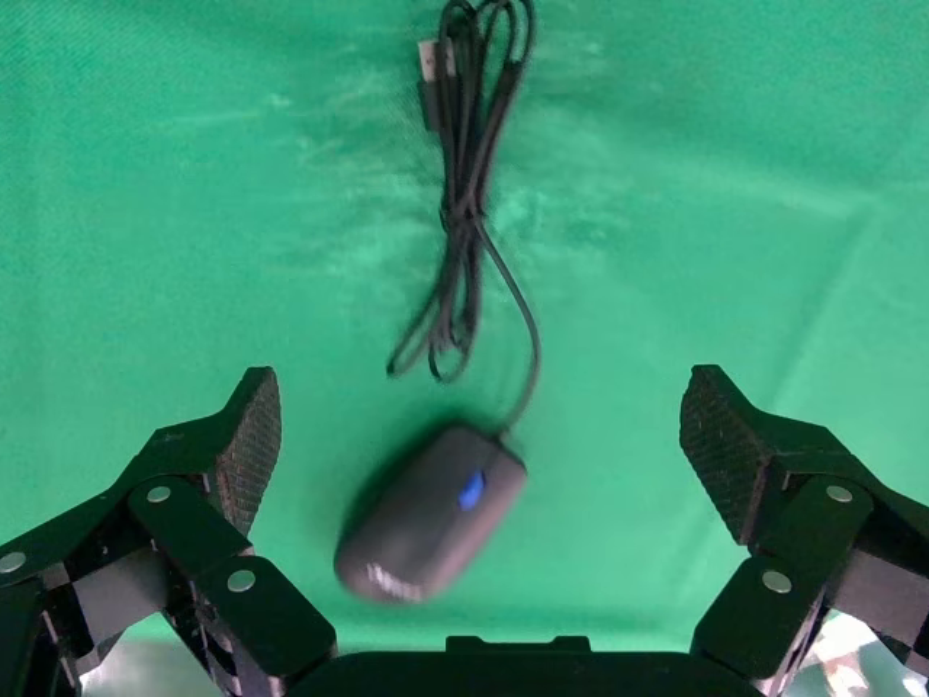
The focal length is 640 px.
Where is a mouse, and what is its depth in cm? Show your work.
Pixel: (415, 536)
Edges: (363, 597), (492, 439)
Size in the image = √((492 − 363)² + (597 − 439)²) = 204 px
Real size ≈ 9.3 cm
Distance from the camera = focal length × real size ÷ size in the image = 640 × 9.3 ÷ 204 = 29.2 cm
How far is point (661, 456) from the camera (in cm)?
29.1
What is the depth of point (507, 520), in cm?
29.2
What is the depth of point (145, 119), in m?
0.210
